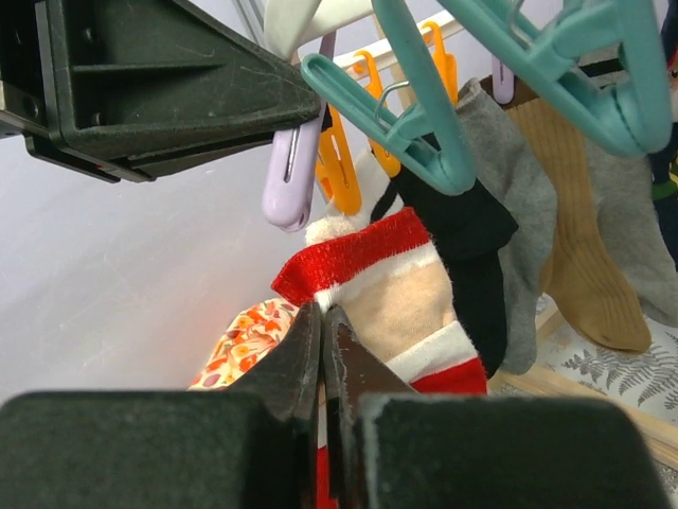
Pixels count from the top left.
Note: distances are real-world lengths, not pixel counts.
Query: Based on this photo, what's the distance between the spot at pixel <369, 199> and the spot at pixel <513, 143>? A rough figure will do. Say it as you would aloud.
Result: Fourteen centimetres
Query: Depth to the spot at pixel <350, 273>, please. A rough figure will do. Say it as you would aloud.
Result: Fifteen centimetres
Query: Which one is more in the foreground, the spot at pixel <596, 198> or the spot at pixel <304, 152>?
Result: The spot at pixel <304, 152>
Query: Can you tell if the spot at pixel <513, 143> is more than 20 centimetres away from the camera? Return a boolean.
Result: True
